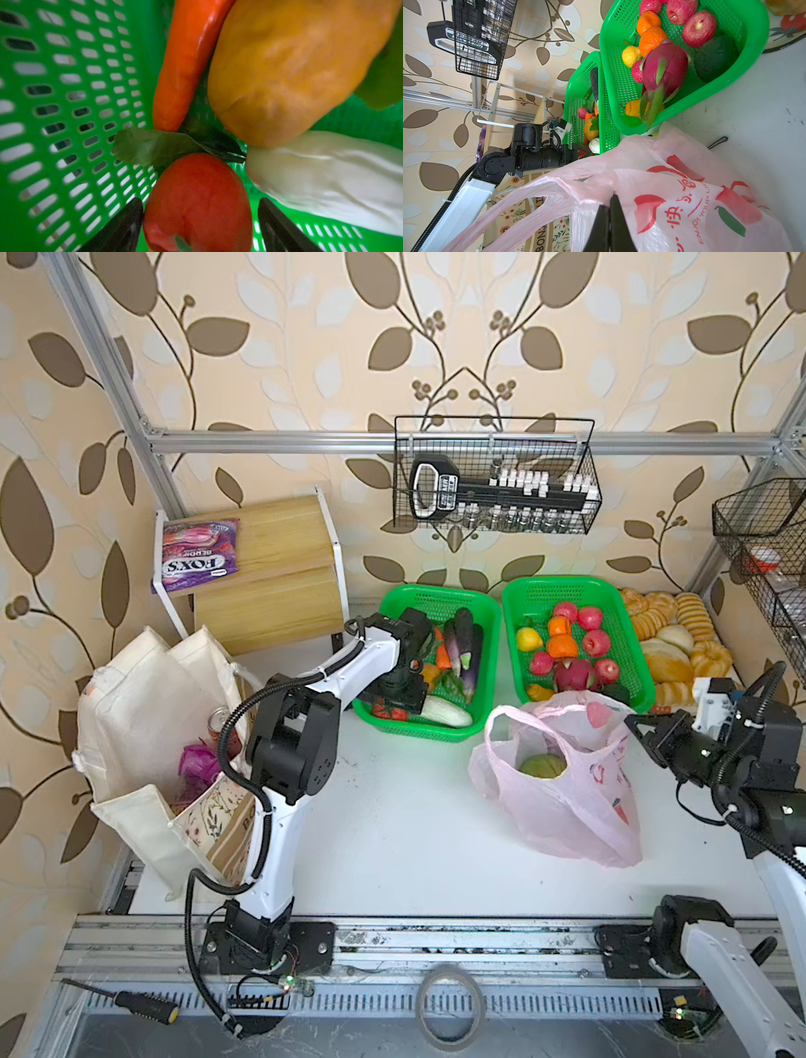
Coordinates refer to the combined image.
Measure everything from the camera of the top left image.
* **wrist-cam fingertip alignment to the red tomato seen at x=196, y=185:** left 2 millimetres, then up 24 millimetres
